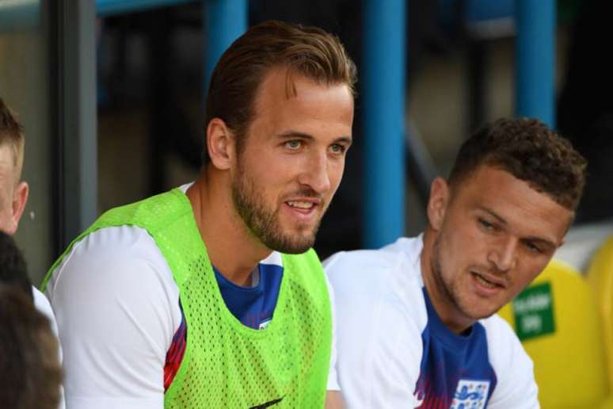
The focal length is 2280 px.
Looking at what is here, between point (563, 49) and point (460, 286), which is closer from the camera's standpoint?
point (460, 286)

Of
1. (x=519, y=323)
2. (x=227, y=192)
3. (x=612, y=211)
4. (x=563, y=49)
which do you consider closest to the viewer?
(x=227, y=192)

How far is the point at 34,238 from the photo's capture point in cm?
454

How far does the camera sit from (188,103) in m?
11.1

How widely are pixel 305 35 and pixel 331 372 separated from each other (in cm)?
80

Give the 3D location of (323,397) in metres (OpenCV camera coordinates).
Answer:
(0.03, 0.39, 4.60)

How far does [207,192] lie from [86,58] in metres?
0.51

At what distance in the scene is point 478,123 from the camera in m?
15.4

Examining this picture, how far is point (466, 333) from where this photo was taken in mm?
5398

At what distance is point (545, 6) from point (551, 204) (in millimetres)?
2635

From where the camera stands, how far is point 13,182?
3.69m

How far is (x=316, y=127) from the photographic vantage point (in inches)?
163

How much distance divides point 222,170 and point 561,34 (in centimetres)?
1091

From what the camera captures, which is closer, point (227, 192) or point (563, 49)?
point (227, 192)

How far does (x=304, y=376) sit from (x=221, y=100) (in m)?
0.64

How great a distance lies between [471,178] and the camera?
17.4 ft

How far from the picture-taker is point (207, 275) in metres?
4.11

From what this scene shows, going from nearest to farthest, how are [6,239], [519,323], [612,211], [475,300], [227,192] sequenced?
1. [6,239]
2. [227,192]
3. [475,300]
4. [519,323]
5. [612,211]

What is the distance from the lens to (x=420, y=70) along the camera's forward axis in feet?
48.3

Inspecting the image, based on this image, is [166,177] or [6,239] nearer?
[6,239]

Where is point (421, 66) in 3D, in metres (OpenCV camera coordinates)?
(0.74, -0.89, 14.62)

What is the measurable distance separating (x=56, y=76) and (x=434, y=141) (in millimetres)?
11271

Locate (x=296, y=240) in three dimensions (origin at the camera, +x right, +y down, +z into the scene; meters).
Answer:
(-0.02, 0.07, 4.14)
